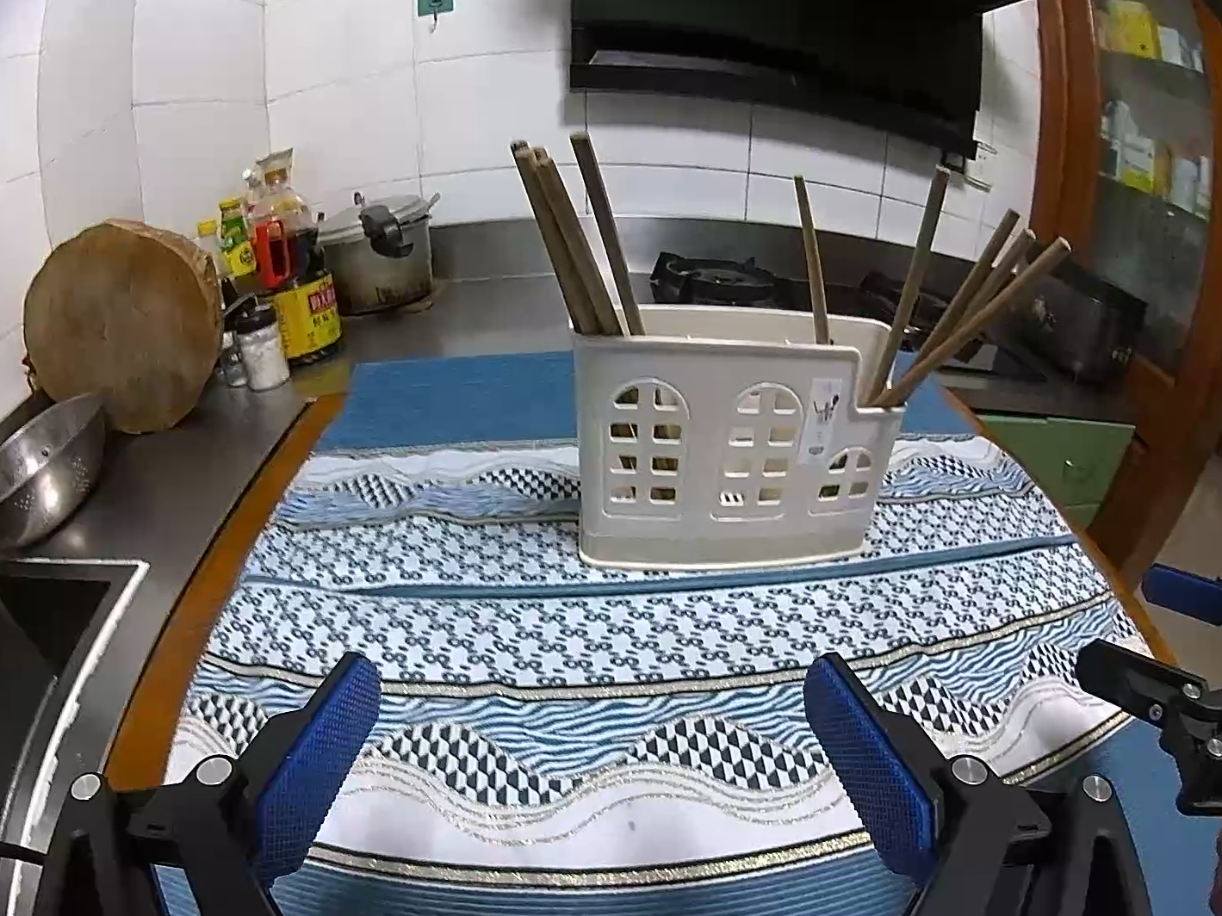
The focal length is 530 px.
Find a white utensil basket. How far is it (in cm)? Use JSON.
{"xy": [726, 438], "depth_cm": 26.8}
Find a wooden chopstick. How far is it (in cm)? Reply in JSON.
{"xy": [583, 146], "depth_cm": 16.5}
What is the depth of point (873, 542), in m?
0.332
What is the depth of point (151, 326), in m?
0.451
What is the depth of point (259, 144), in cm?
70.7
